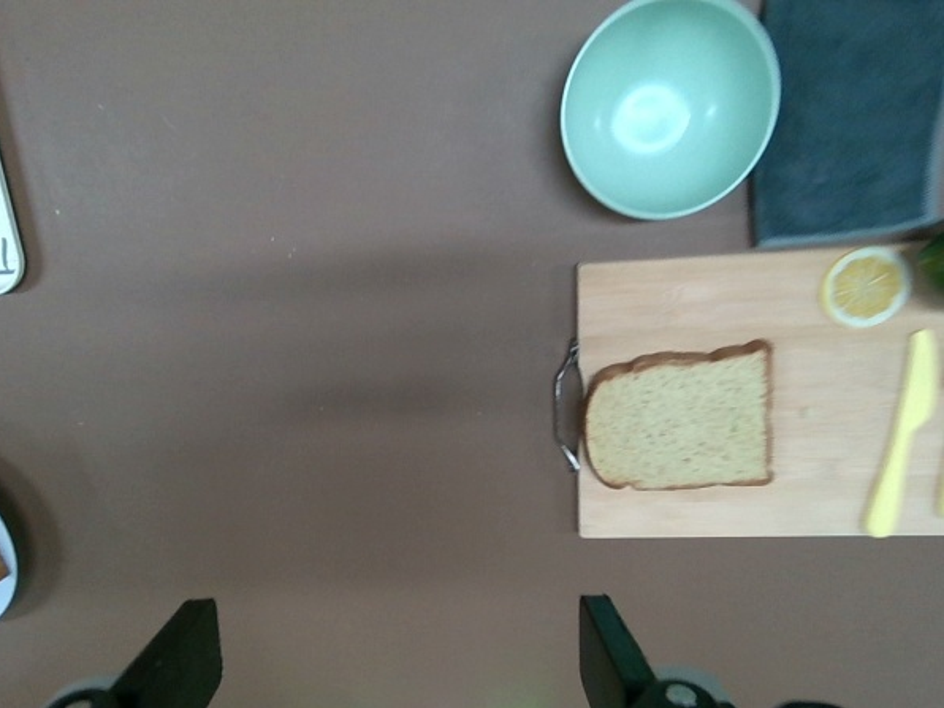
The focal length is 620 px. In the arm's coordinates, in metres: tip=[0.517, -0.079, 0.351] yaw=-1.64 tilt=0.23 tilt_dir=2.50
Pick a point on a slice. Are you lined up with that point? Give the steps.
Slice: pixel (675, 420)
Spot straight below the gripper: (476, 326)
Offset right in the image: about 0.156 m
Offset up in the image: about -0.068 m
Image right, in the arm's axes = (cos(yaw), sin(yaw)) = (cos(-1.64), sin(-1.64)) = (-0.069, -0.998)
Image up, in the arm's axes = (-sin(yaw), cos(yaw)) = (0.998, -0.069)
Move = offset right * image right + offset up * image up = 0.156 * (-0.069, -0.998) + (-0.068) * (0.998, -0.069) = (-0.079, -0.151) m
New position = tip + move = (0.517, -0.079) + (-0.079, -0.151) = (0.438, -0.230) m
Distance to move = sqrt((-0.079)^2 + (-0.151)^2) = 0.170 m
Lined up (within 0.02 m)? 0.170 >= 0.02, so no
